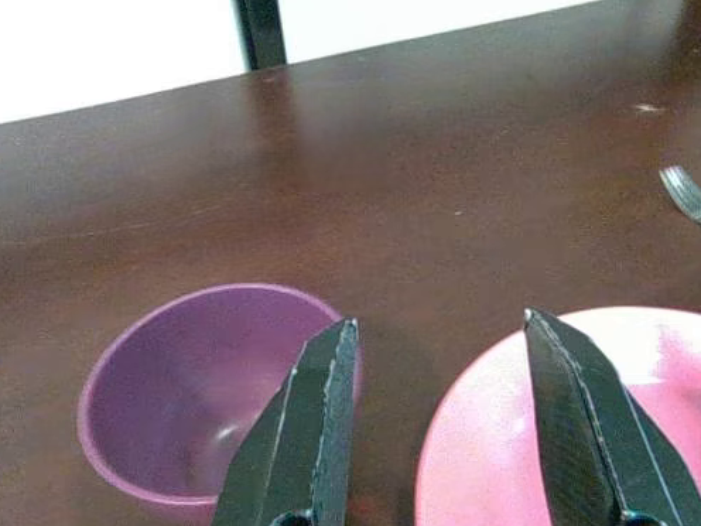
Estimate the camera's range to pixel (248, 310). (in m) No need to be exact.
Around 0.23 meters
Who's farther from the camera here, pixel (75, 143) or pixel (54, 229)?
Pixel (75, 143)
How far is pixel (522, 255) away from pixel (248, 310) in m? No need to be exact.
Around 0.18 meters
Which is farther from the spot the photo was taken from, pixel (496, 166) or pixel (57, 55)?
Pixel (57, 55)
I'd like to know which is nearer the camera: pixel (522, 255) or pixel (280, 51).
Pixel (522, 255)
